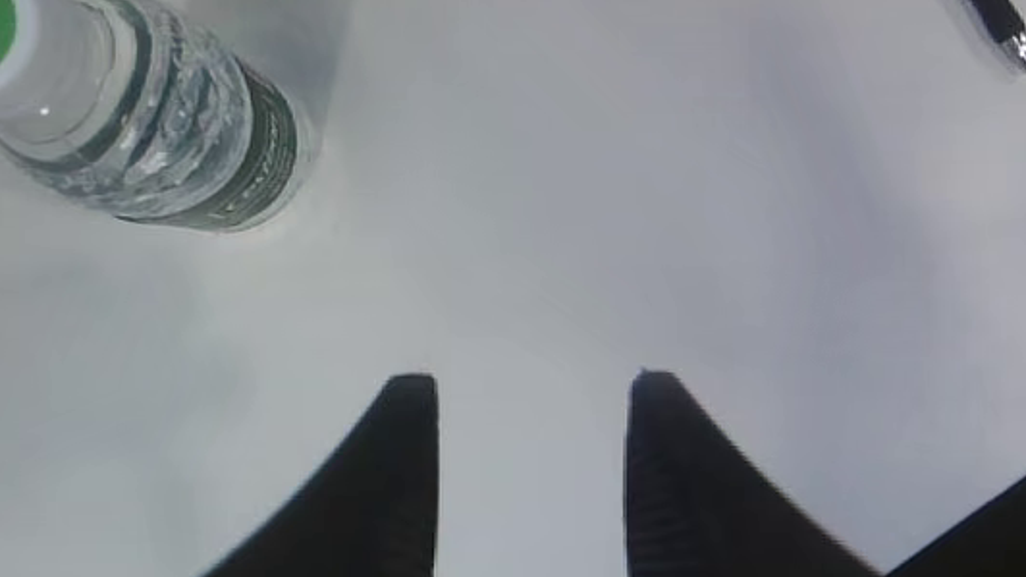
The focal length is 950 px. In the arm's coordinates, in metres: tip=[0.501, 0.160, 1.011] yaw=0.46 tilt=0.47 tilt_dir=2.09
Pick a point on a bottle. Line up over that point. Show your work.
Bottle: pixel (147, 118)
Going straight down, the gripper lands at: (540, 338)
Gap right in the image ≈ -0.100 m
Gap up in the image ≈ 0.060 m
Image right, in the arm's axes = (cos(yaw), sin(yaw)) = (cos(0.46), sin(0.46)) = (0.896, 0.444)
Image up, in the arm's axes = (-sin(yaw), cos(yaw)) = (-0.444, 0.896)
Move = gap right × image right + gap up × image up = -0.100 × (0.896, 0.444) + 0.060 × (-0.444, 0.896) = (-0.116, 0.009) m
Target = tip + move = (0.501, 0.160) + (-0.116, 0.009) = (0.385, 0.169) m
Distance to move = √((-0.116)² + 0.009²) = 0.116 m
Lined up before the move (within 0.02 m)? 0.116 ≥ 0.02, so no
